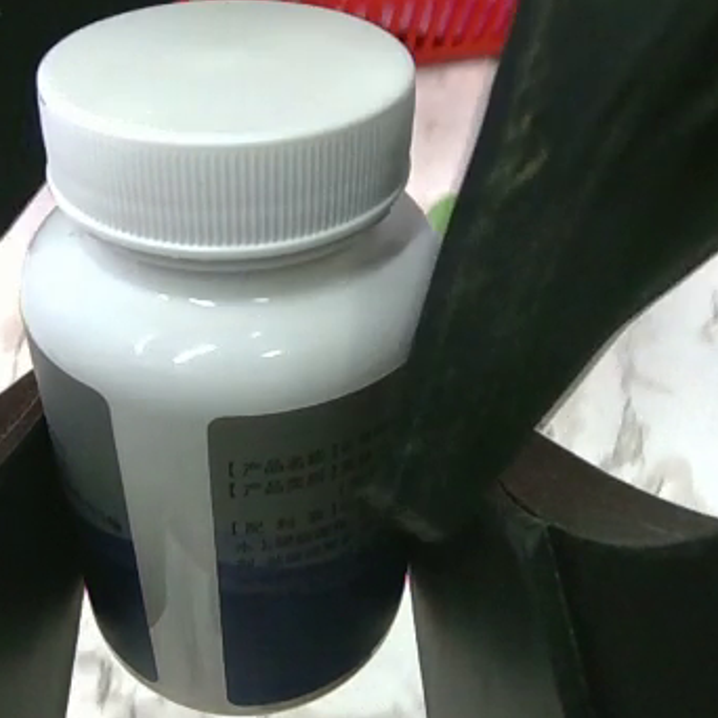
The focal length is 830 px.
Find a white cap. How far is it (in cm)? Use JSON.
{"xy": [223, 131], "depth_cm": 7.0}
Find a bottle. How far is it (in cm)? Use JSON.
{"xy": [231, 257], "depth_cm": 7.5}
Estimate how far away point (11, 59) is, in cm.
10.6
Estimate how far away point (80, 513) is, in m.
0.101
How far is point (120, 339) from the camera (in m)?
0.081
